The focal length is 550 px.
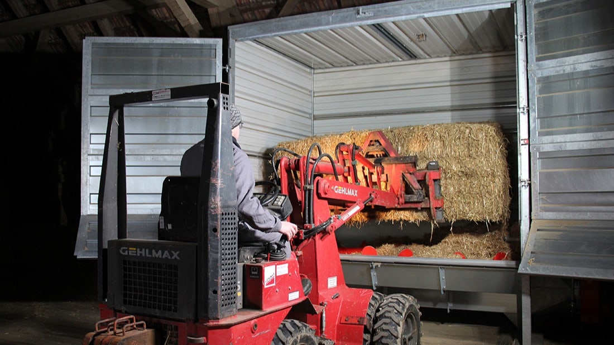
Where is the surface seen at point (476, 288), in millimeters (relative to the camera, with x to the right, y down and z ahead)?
(1865, 1277, 6035)

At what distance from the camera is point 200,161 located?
3.46 metres

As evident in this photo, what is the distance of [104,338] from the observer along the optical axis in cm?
302

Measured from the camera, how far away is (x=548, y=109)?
587 cm

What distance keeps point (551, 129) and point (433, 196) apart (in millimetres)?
1656

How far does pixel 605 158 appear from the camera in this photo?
18.2 ft

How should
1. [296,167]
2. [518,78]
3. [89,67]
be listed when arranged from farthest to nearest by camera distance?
[89,67]
[518,78]
[296,167]

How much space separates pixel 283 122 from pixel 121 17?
3220mm

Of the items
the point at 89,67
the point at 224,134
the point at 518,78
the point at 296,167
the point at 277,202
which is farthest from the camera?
the point at 89,67

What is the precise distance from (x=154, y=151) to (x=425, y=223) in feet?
12.6

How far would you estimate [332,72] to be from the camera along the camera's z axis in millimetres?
9367

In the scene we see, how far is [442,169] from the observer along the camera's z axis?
7.04 m

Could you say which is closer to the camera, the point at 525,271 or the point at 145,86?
the point at 525,271

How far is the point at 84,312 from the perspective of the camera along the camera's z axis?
7703 millimetres

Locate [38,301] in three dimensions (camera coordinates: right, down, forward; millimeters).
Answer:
(-4122, 1977, 8453)

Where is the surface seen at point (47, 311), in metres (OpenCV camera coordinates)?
(-3.63, 1.95, 7.70)

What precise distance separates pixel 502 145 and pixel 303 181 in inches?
127

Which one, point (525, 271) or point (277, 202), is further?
point (525, 271)

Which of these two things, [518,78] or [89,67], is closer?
[518,78]

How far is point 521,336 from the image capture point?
18.6 ft

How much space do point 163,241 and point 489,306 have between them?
4.70 m

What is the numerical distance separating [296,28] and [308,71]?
239 cm

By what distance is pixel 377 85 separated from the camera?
9.06 metres
